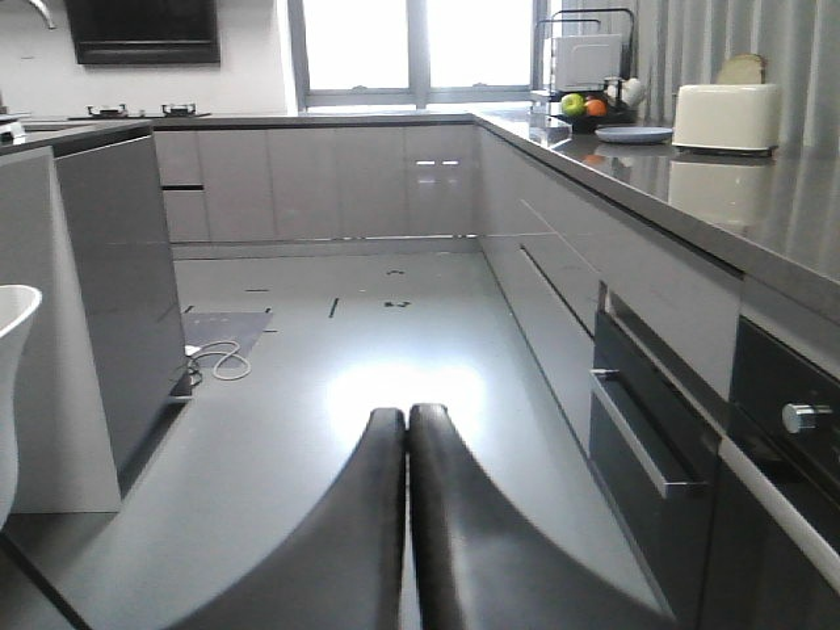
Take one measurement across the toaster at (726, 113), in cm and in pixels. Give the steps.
Real size ≈ 15.1 cm
Endpoints: (726, 84), (726, 151)
Size in the image = 151 - 84 = 67 px
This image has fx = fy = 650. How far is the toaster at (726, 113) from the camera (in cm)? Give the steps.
Depth = focal length * real size / size in the image = 650 * 15.1 / 67 = 146.5 cm
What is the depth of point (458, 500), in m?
0.083
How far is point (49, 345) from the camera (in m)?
1.498
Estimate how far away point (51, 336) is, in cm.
149.0
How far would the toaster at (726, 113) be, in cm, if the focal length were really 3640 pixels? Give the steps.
Depth = focal length * real size / size in the image = 3640 * 15.1 / 67 = 820.4 cm
